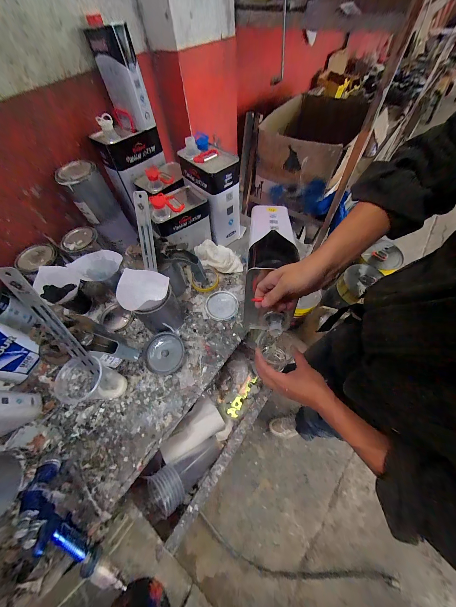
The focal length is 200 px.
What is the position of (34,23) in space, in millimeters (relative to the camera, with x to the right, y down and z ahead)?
(-392, -569, 409)

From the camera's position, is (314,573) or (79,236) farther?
(314,573)

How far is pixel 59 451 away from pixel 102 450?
8.3 centimetres

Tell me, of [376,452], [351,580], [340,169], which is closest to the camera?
[376,452]

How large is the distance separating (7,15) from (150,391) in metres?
0.800

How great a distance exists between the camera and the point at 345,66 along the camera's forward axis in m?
1.318

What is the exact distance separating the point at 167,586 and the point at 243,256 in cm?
138.2

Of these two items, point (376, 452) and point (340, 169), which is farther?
point (340, 169)

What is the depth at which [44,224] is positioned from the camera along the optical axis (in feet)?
1.919

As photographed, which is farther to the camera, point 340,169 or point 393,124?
point 393,124

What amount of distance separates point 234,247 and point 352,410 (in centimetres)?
58.7

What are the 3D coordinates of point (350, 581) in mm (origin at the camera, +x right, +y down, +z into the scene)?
(528, 1202, 871)

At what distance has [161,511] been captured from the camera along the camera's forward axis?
467mm

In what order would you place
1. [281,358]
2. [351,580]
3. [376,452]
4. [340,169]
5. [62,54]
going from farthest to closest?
[351,580] → [340,169] → [62,54] → [281,358] → [376,452]

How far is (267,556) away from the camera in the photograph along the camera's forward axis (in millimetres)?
918

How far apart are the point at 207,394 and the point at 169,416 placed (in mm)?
117

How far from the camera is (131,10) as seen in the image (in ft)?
1.642

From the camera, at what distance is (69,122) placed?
1.700 feet

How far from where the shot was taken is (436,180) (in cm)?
25.8

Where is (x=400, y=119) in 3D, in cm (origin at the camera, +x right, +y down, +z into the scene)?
(107.1, -114.4, 125.5)

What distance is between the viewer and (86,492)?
0.399 metres

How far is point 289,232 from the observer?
0.466 m

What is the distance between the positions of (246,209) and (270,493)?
1.462m
